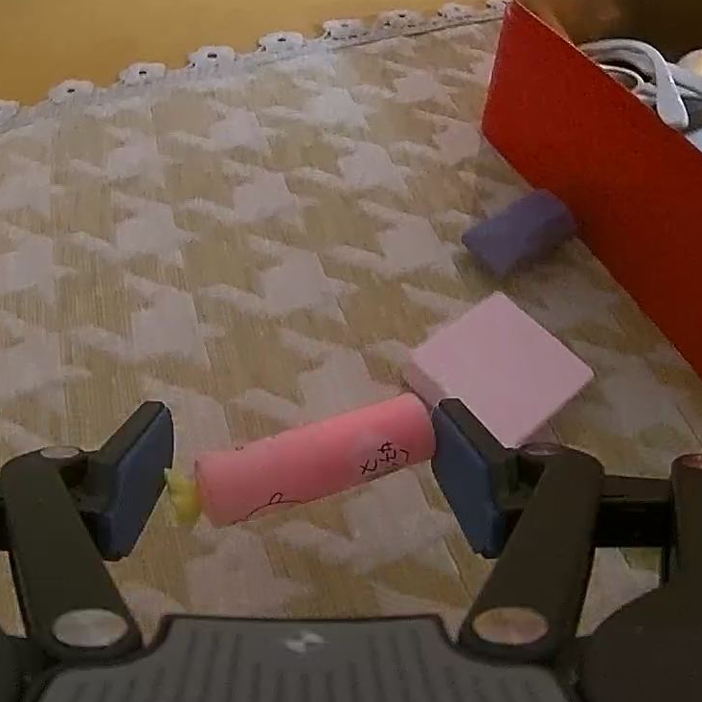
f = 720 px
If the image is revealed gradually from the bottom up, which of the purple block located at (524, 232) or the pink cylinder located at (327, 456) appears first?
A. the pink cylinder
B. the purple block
A. the pink cylinder
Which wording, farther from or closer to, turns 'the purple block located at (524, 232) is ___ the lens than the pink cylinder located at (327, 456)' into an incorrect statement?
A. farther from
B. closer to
B. closer to
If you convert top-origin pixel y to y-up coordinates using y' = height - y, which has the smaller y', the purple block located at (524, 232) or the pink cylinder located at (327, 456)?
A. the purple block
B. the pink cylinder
B. the pink cylinder
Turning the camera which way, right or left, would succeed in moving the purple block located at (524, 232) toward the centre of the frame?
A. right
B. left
A. right
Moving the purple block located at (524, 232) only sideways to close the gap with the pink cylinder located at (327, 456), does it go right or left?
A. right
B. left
B. left
